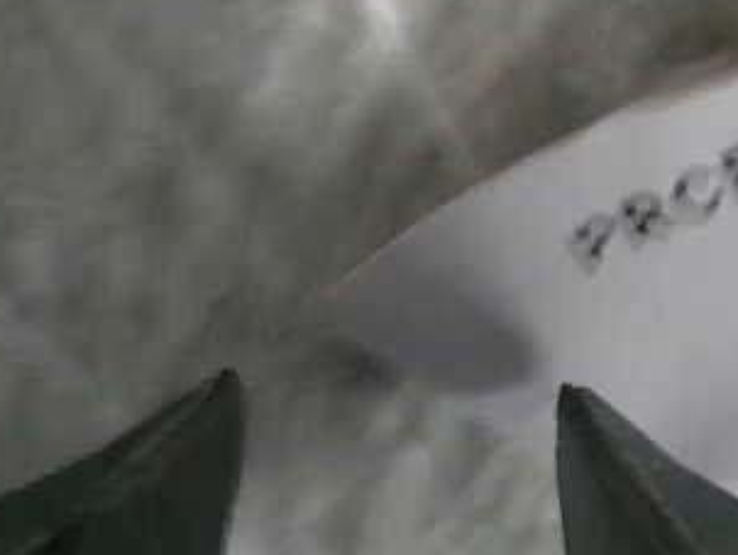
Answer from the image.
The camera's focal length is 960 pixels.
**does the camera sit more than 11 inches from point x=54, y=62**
no

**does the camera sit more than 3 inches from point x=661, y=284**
yes

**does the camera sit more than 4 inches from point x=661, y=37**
yes

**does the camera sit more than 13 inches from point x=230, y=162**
no

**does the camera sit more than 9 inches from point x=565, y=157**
no

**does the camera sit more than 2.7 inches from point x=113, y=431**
yes

